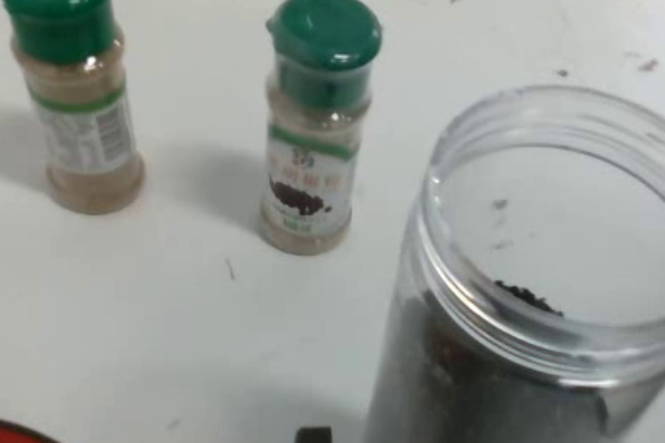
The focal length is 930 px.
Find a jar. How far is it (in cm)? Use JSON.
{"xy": [485, 406], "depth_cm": 19.1}
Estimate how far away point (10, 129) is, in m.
0.404
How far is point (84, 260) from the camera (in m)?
0.373
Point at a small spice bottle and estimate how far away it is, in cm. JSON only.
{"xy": [327, 34], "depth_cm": 30.9}
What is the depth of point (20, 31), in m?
0.313
